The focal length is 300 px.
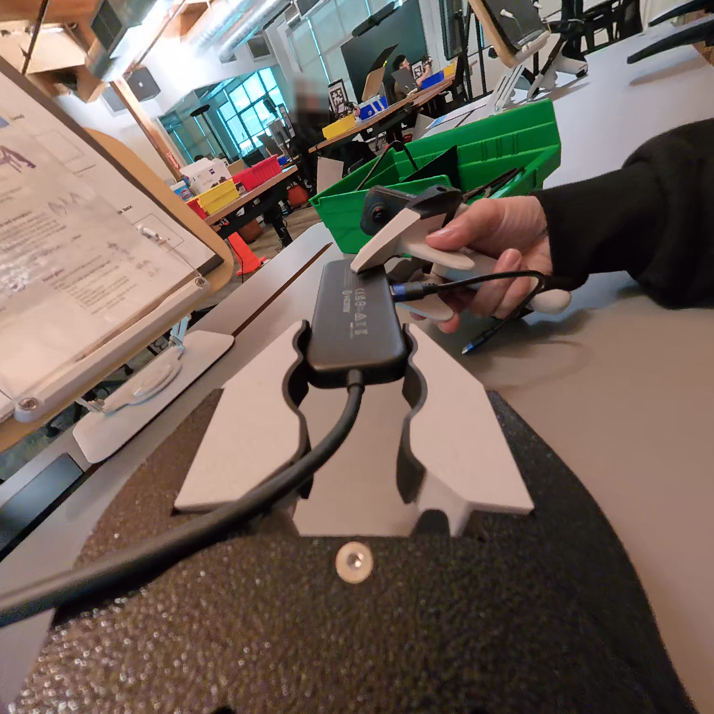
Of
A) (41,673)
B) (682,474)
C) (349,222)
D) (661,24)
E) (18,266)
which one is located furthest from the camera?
(661,24)

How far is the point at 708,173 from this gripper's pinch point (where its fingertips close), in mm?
245

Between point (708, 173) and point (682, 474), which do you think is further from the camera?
point (708, 173)

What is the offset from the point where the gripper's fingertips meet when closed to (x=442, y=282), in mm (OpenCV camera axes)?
(66, -43, 77)

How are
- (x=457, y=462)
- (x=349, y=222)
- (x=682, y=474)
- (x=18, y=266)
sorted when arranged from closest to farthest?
(x=457, y=462), (x=682, y=474), (x=18, y=266), (x=349, y=222)

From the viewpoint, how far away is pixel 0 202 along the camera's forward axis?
293 millimetres

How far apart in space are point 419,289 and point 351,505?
14.4 cm

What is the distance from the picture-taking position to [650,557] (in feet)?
0.418

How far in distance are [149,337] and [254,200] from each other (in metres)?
1.992

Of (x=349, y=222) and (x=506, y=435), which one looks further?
(x=349, y=222)

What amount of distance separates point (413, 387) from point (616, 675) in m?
0.073

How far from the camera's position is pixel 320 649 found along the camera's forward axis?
41 mm

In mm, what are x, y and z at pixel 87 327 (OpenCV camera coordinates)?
(-268, -30, 299)

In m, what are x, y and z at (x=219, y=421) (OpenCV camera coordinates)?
(-0.038, 0.018, 0.082)

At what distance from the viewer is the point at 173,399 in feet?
1.288

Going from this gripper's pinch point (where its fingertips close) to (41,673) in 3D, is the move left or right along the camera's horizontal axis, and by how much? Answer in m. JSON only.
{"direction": "left", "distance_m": 0.041}

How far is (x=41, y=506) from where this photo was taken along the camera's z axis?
327 mm

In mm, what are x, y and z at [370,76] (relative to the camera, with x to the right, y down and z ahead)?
(132, -2653, 2829)

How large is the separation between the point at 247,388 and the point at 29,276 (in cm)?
35.5

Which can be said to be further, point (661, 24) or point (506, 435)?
point (661, 24)

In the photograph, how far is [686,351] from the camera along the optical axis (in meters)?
0.185

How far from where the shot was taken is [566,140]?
547 mm

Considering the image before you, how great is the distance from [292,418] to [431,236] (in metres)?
0.159

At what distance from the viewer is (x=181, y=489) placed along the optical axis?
0.214ft

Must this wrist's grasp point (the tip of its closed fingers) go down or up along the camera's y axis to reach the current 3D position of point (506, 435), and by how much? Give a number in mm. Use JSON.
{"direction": "down", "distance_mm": 35}

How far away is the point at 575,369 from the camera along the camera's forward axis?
0.673 feet
